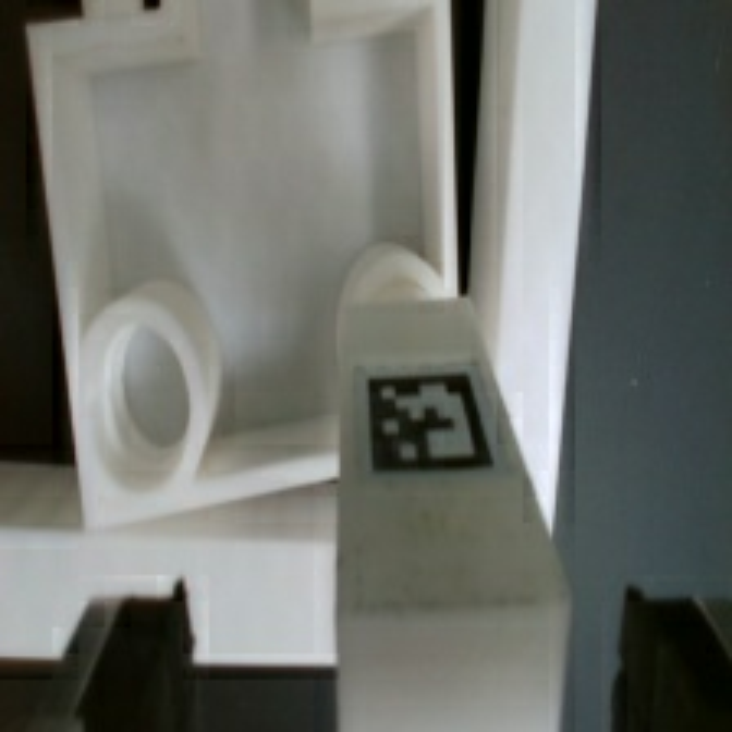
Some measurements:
In this picture, how far from the camera is the surface at <240, 586>? Measure in m. No need to be exact.
0.14m
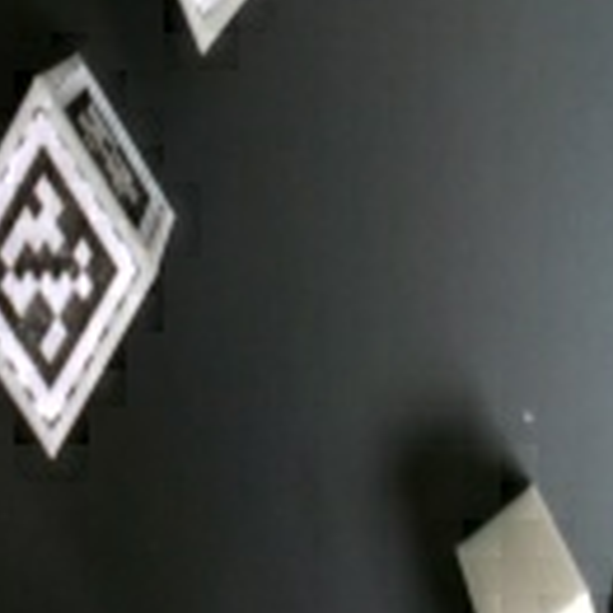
In this picture, how far from the camera is the surface at <226, 507>? Measure in m. No need to be exact.
0.18m
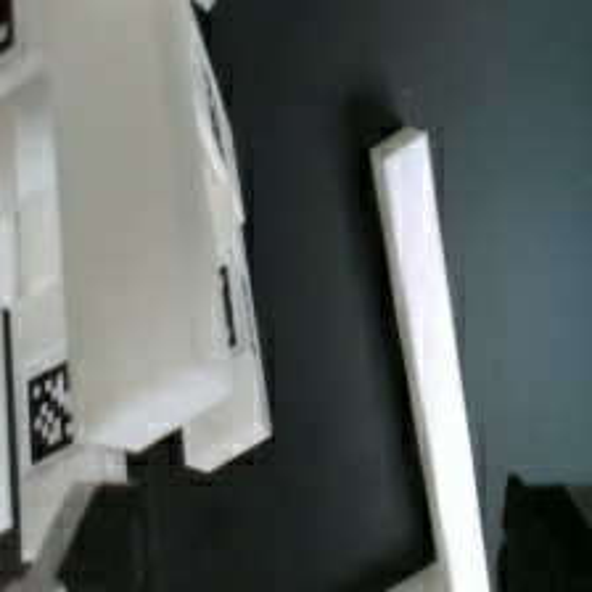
In this picture, how far from the camera is the surface at <569, 429>? Measure in m. No need to be exact.
0.25m
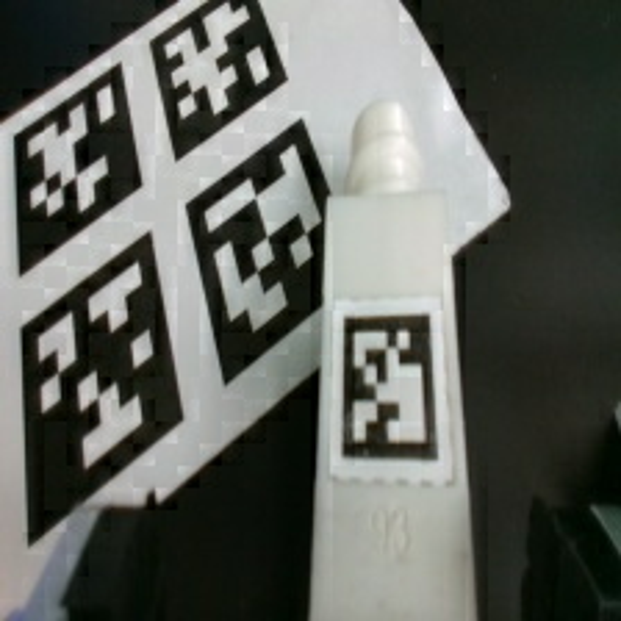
In this picture, how far from the camera is the surface at <120, 539>? Measure in m. No need to be exact.
0.08m
